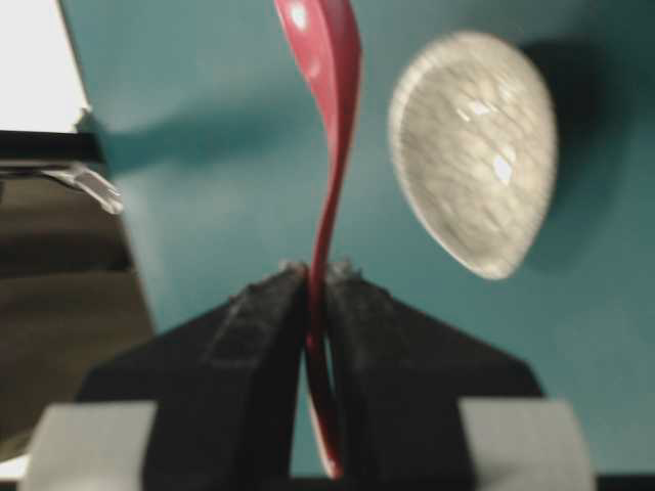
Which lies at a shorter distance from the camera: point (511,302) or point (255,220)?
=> It looks like point (511,302) is nearer.
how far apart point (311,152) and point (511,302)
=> Roughly 11.7 cm in a straight line.
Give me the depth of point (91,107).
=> Maybe 41.2 cm.
